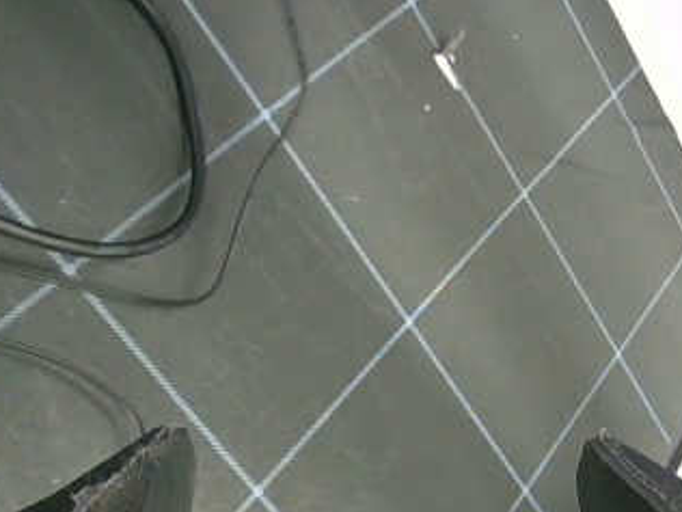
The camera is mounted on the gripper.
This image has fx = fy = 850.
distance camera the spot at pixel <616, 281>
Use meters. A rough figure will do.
0.47 m
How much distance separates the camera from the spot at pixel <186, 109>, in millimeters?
333 mm
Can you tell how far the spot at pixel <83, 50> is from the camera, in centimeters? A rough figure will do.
32 cm
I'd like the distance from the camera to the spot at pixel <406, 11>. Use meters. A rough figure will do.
0.41 m
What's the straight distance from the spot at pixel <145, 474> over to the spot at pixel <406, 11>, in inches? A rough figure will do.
13 in
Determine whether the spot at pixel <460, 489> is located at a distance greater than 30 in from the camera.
no
